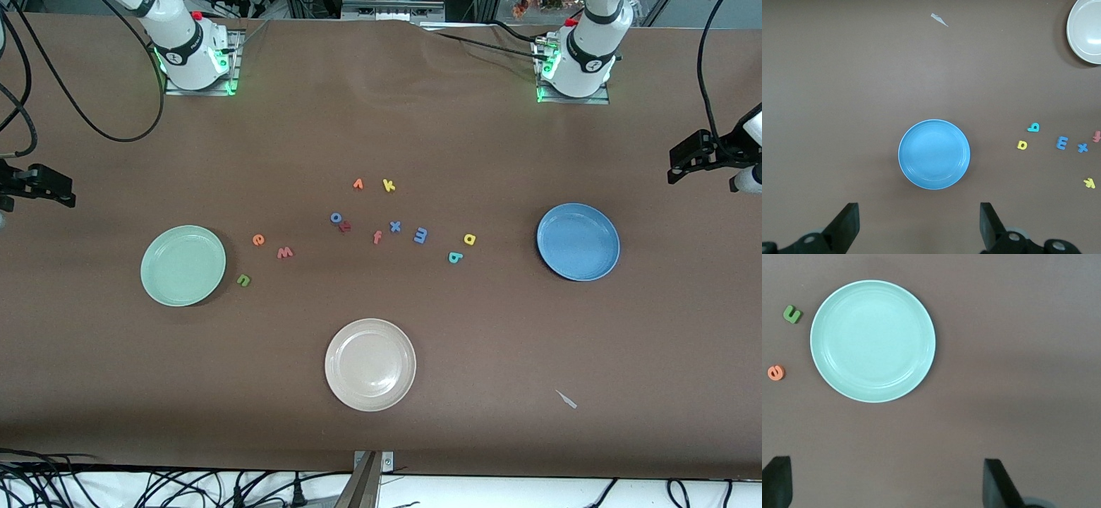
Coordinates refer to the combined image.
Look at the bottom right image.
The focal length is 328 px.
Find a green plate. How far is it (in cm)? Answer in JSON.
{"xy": [874, 341], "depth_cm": 54.0}
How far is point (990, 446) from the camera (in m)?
0.582
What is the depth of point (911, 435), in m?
0.579
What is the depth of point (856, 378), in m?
0.551
